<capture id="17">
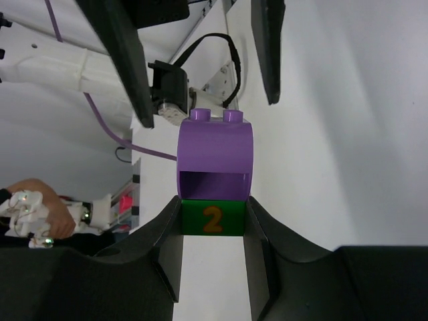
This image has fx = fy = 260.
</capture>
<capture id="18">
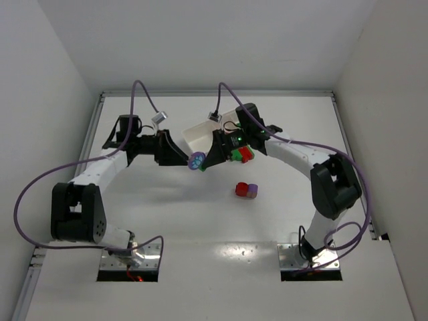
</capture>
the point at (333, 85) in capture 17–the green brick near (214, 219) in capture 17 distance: 28.5 cm
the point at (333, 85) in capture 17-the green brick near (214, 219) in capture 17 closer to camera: The green brick near (214, 219) in capture 17
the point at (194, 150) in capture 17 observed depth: 11.1 cm
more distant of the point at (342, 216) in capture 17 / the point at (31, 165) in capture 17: The point at (31, 165) in capture 17
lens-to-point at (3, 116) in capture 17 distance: 108.2 cm
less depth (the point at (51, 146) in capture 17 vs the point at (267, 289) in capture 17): The point at (267, 289) in capture 17
